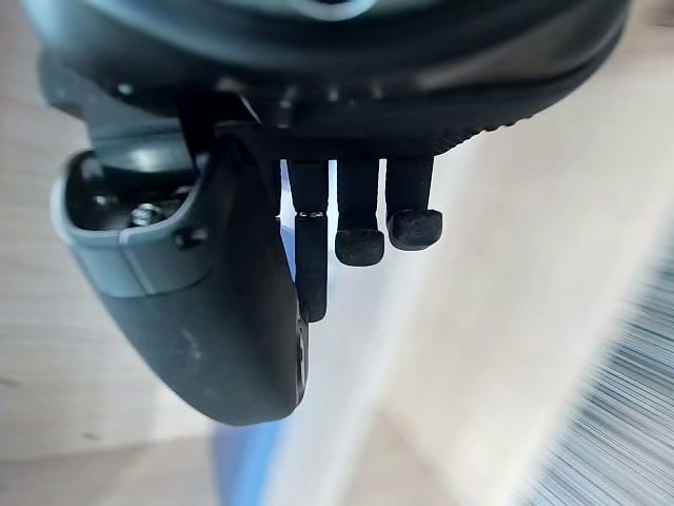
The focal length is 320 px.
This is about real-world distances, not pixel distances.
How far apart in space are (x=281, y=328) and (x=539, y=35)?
7.0cm

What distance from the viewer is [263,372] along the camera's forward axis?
6.9 cm

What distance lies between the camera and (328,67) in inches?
1.76

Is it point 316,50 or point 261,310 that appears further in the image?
point 261,310

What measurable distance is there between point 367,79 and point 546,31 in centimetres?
2.7

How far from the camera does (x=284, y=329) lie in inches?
2.94

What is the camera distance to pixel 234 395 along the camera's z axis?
2.66 inches

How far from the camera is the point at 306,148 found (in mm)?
78

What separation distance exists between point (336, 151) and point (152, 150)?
4.5 cm

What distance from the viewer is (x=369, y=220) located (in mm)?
132

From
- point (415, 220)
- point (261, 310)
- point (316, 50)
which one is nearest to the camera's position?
point (316, 50)

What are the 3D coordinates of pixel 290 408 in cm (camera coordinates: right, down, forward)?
(-1.4, 4.0, 8.4)

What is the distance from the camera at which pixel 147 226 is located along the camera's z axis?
45 mm

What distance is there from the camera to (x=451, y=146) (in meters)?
0.086

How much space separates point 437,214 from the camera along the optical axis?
0.128 m

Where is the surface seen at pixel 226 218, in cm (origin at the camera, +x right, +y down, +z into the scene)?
(-2.0, -0.6, 5.4)

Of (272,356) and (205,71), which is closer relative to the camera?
(205,71)

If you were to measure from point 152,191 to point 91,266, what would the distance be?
0.048ft

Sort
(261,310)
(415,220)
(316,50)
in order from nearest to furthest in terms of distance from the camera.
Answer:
(316,50)
(261,310)
(415,220)

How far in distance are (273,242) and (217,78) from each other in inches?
1.27

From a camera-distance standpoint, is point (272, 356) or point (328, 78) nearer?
point (328, 78)

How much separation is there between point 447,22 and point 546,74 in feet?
0.078

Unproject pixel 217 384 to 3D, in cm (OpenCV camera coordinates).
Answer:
(-2.5, 2.6, 6.4)
